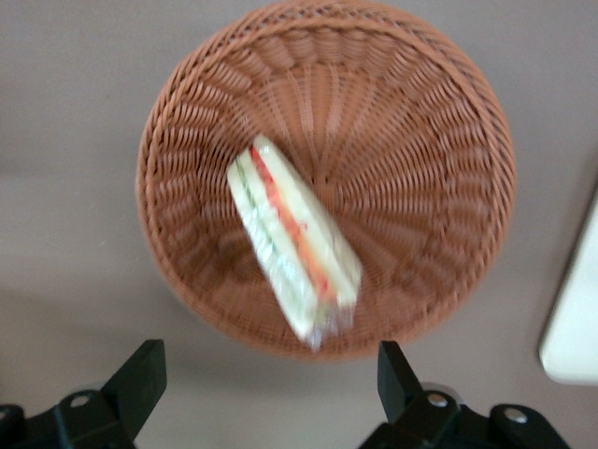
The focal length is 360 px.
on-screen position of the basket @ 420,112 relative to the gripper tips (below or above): above
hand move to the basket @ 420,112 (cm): right 10.9, up 12.3, forward 15.0
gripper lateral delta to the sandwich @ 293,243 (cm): right 0.7
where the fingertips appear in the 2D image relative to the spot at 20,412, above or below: above
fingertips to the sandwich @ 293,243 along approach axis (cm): 9.3
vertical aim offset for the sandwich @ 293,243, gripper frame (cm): up 2.7
